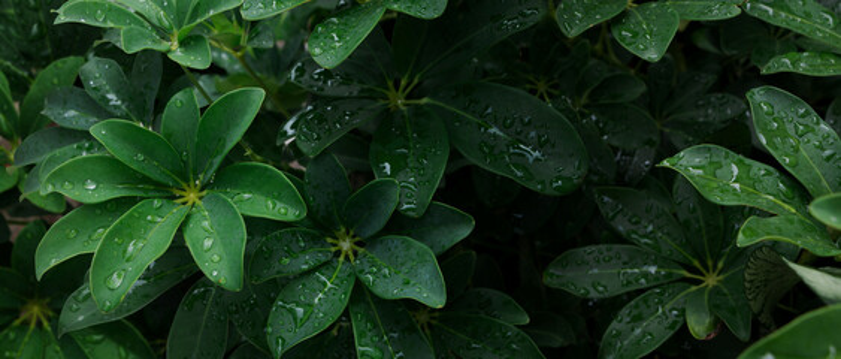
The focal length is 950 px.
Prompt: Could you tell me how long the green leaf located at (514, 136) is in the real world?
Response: I'd say 12.1 cm.

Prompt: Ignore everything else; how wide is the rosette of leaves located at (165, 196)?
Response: I'd estimate 16.8 cm.

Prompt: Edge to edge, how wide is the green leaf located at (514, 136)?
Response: 6.2 cm

